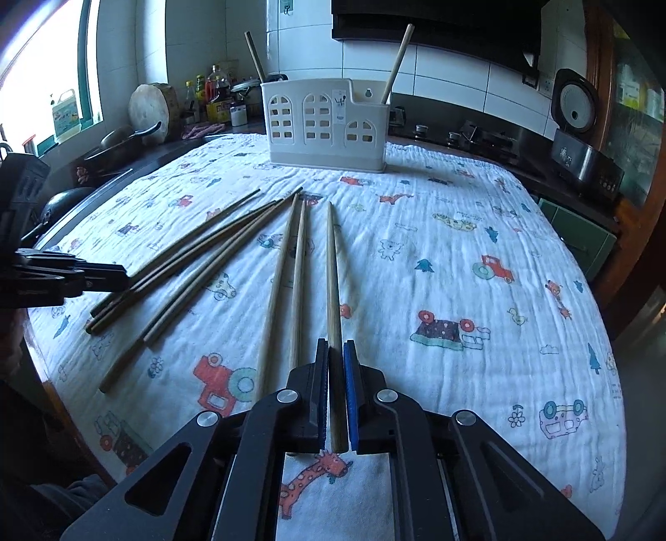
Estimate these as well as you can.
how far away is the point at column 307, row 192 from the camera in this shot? About 29.5 cm
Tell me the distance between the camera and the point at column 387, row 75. About 84.4 cm
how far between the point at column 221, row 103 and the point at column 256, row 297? About 104.1 cm
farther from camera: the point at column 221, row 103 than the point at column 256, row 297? Yes
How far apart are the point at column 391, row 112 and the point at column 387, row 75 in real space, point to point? About 34.0 cm
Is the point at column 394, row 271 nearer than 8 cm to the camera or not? No
